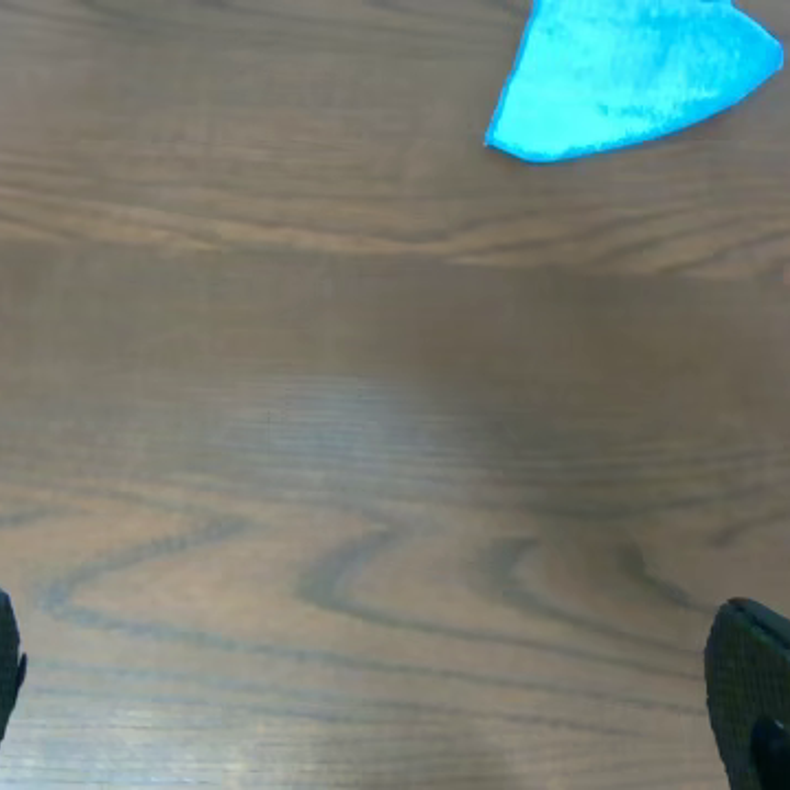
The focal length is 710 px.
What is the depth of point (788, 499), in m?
0.405
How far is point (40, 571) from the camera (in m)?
0.376
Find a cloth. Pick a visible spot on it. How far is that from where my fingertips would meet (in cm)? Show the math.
Where the fingertips would meet: pixel (354, 653), depth ≈ 9.5 cm
Cloth: pixel (633, 66), depth ≈ 51.2 cm
Forward = object depth - fingertip depth = 51.2 - 9.5 = 41.7 cm
Right of the fingertips ≈ 20.1 cm
Down from the fingertips ≈ -27.0 cm
Straight-line distance = sqrt(forward^2 + right^2 + down^2) = sqrt(41.7^2 + 20.1^2 + (-27.0)^2) = 53.6 cm
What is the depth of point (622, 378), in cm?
43.4
